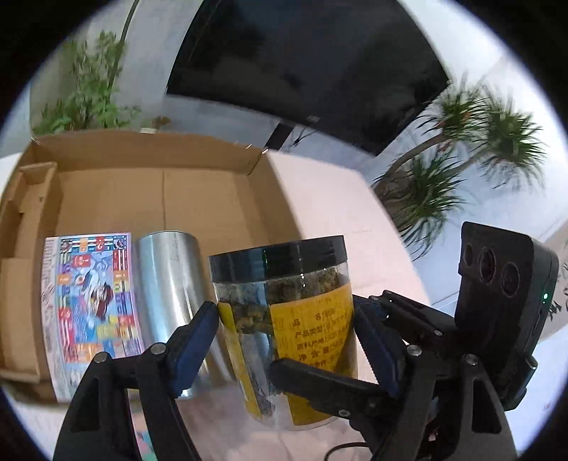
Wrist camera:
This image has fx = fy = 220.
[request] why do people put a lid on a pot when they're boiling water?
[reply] it keeps the heat in, so the water boils faster.
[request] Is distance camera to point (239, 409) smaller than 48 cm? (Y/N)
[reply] Y
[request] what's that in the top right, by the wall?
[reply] it's a plant with spiky green leaves.
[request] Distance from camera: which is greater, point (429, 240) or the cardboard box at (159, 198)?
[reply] Point (429, 240)
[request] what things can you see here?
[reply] a clear jar with a yellow label, a silver cylinder, a colourful box, a cardboard box, plants, a dark screen and a black gripper
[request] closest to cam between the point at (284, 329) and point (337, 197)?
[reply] The point at (284, 329)
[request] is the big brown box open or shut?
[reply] it's open, so you can see inside it.
